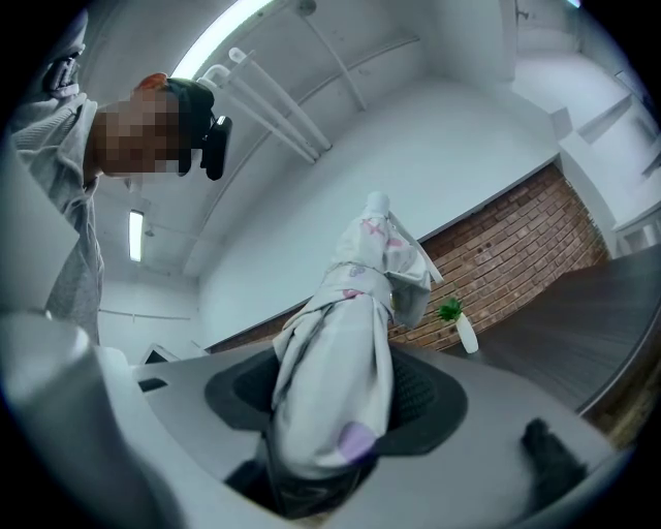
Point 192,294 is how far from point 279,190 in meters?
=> 3.27 metres
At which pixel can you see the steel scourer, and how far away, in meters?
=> not in this picture
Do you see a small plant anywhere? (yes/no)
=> yes
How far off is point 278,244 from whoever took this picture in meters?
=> 1.60 metres
